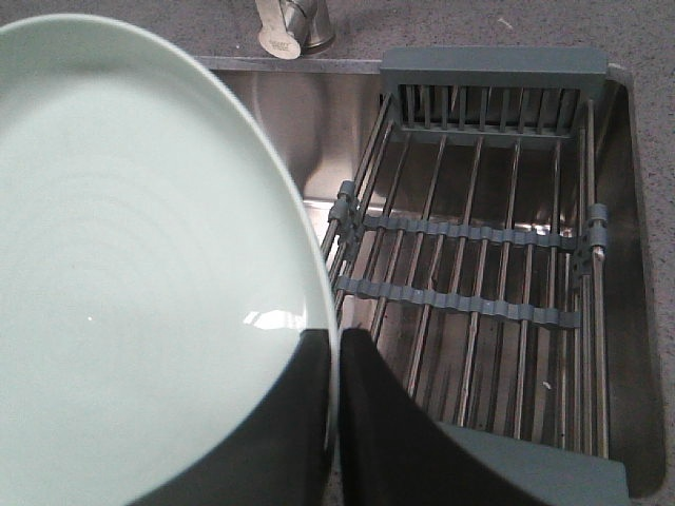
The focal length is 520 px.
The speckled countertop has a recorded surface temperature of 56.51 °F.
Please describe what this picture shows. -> A dark gripper holds a pale, round, plate-like dish beside a grey and metal rack resting over a stainless-steel sink, with a speckled countertop and part of a metal tap in view.
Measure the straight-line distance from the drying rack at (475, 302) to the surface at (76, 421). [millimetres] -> 315mm
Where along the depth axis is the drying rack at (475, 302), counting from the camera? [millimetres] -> 414mm
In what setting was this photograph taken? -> At a kitchen sink
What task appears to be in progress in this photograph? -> A dark gripper is holding a pale round dish near a rack, apparently to set it down to dry.
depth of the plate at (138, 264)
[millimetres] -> 164mm
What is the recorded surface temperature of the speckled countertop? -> 56.51 °F
